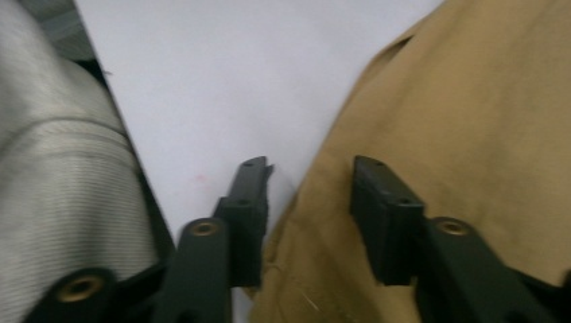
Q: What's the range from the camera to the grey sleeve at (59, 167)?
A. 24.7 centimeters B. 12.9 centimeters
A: B
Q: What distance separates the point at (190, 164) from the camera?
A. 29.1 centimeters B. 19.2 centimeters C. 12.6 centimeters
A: C
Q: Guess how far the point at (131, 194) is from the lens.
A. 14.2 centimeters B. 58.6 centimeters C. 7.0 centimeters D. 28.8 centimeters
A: A
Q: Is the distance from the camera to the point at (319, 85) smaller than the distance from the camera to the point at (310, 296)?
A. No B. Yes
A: A
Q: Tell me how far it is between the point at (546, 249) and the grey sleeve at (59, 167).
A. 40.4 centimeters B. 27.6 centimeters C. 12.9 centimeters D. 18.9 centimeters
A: D
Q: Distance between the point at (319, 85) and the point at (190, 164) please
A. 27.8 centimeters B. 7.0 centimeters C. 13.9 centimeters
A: B
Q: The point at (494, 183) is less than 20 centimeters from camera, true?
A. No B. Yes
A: B
